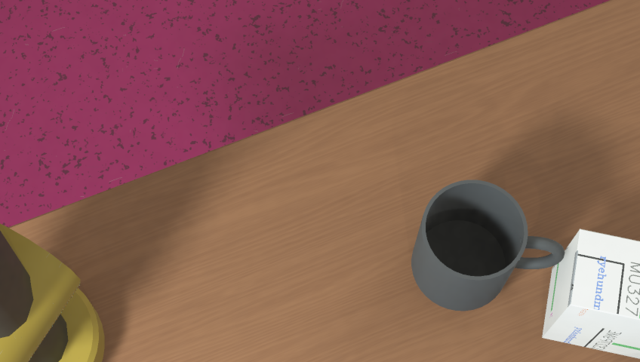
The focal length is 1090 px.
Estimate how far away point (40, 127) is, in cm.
187.3
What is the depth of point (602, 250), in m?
0.832
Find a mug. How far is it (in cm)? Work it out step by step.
Position in the image: (474, 245)
Edge pixels: (445, 187), (502, 287)
Size in the image = √((502 - 445)² + (287 - 187)²) = 115 px
True size ≈ 9.3 cm
Distance = focal length × true size / size in the image = 1090 × 9.3 / 115 = 88.1 cm
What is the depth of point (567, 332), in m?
0.883
